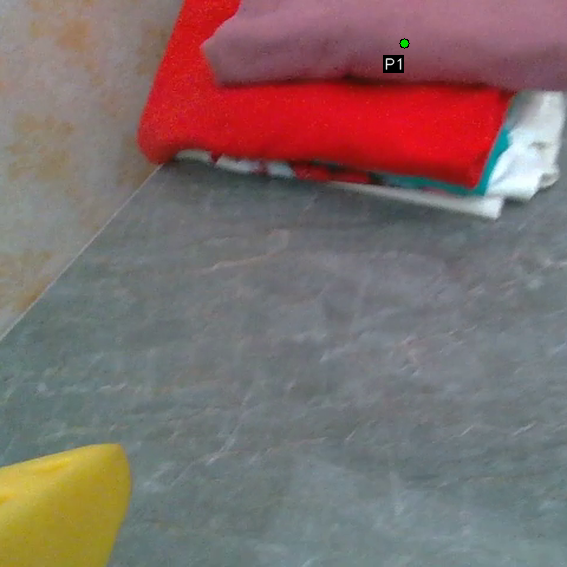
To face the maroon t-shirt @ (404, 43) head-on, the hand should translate 2.6 cm to the right and 8.1 cm up.
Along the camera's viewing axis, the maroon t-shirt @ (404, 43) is 26.7 cm out.
